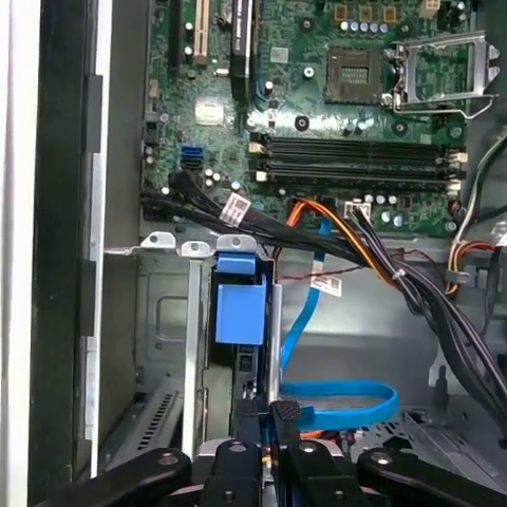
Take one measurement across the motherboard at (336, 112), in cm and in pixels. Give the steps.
Physical size ≈ 24.5 cm
Endpoints: (146, 101), (464, 120)
Size in pixels = √((464 − 146)² + (120 − 101)²) = 319 px
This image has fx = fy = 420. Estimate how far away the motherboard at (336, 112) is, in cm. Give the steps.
Distance = focal length × physical size / size in pixels = 420 × 24.5 / 319 = 32.3 cm
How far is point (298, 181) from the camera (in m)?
0.31
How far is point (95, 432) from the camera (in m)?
0.18
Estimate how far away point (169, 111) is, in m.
0.32
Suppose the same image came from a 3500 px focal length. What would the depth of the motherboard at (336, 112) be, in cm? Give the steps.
Distance = focal length × physical size / size in pixels = 3500 × 24.5 / 319 = 268.8 cm
